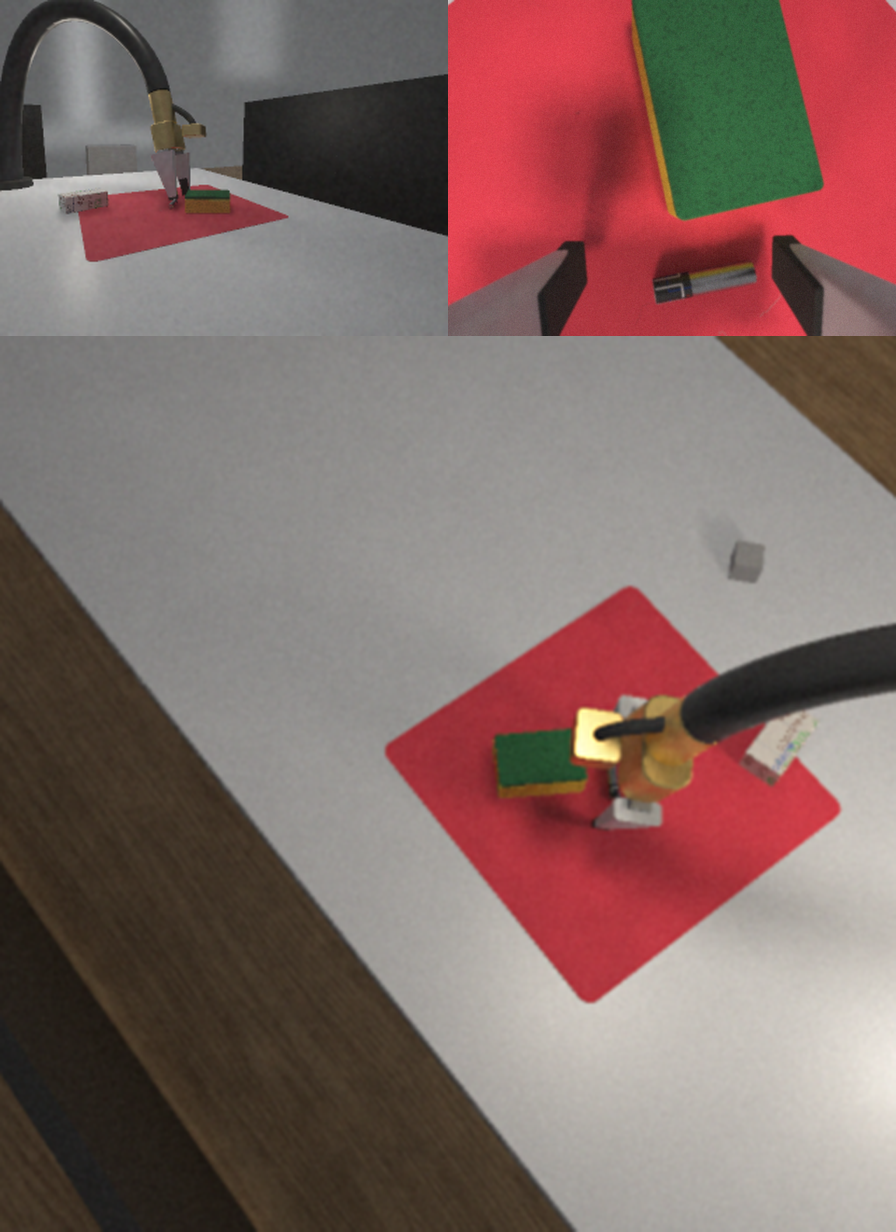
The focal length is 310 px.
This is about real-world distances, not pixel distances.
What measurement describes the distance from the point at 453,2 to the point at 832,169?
19.2cm

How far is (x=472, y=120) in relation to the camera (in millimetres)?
133

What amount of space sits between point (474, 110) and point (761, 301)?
6.04 inches

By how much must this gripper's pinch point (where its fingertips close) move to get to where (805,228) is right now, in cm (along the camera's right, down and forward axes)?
(6.1, -0.7, 2.5)

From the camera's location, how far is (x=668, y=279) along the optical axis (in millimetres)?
129

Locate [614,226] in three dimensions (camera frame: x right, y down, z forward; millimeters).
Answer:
(-25, 26, 136)

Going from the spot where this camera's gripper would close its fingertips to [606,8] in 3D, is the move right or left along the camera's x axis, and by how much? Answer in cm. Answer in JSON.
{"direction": "left", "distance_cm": 3.4}

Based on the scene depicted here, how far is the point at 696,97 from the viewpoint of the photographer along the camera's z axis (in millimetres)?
110

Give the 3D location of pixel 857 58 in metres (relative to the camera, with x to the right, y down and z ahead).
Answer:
(0.094, -0.056, 0.157)

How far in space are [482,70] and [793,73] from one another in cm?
13.1

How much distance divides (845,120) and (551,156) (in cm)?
14.2

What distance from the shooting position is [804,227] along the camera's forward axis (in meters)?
0.15

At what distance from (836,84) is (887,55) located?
34 millimetres

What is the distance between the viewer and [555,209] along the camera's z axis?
0.13 metres

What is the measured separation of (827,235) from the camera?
147mm

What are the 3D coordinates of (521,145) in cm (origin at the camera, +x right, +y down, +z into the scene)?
(-6.6, -1.0, 13.5)

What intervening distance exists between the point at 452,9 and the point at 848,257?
21.5 centimetres

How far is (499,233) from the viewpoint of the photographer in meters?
0.13

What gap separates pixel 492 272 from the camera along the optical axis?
129 millimetres

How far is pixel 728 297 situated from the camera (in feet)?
0.46
